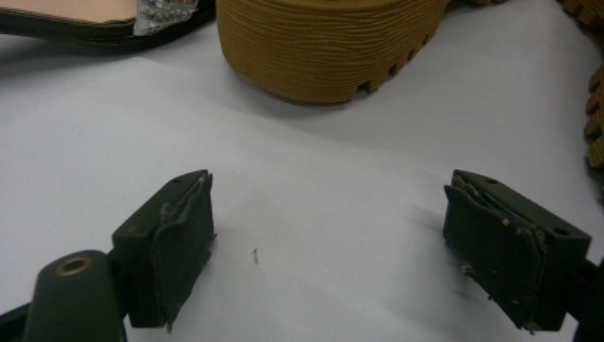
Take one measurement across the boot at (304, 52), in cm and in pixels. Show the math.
Actual span ≈ 9.5 cm
Endpoints: (222, 52), (418, 52)
Span in pixels = 418 - 222 = 196 px
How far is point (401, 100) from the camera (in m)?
0.143
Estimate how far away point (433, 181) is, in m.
0.117
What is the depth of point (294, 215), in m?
0.109
